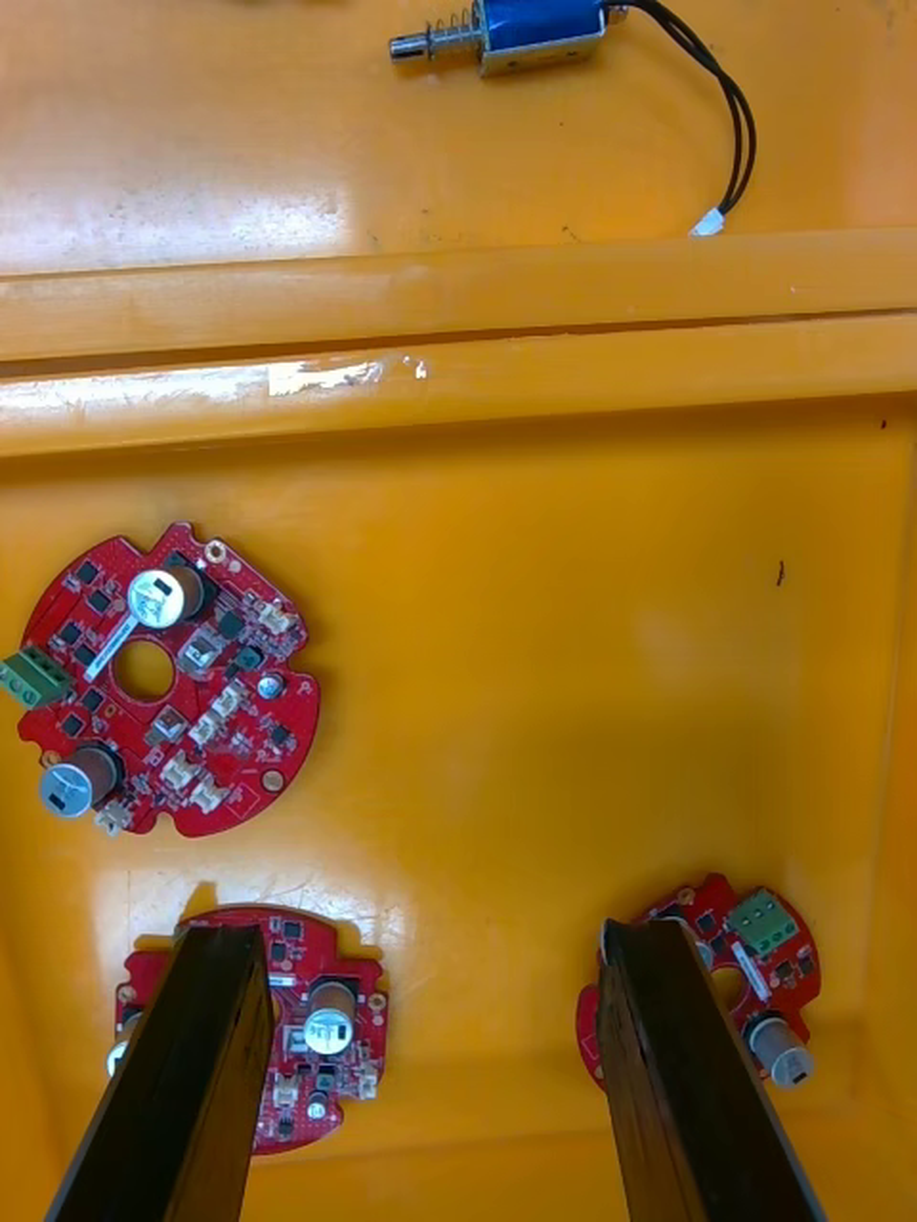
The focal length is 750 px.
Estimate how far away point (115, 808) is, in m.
0.224
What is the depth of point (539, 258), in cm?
14.3
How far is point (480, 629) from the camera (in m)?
0.229
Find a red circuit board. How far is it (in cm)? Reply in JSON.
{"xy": [310, 951], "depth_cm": 25.2}
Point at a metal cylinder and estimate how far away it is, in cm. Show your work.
Pixel: (85, 778)
Endpoints: (66, 761), (94, 804)
Apparent span = √((94 − 66)² + (804 − 761)²) = 51 px
Real span ≈ 1.4 cm
Depth = focal length × real span / apparent span = 750 × 1.4 / 51 = 20.6 cm
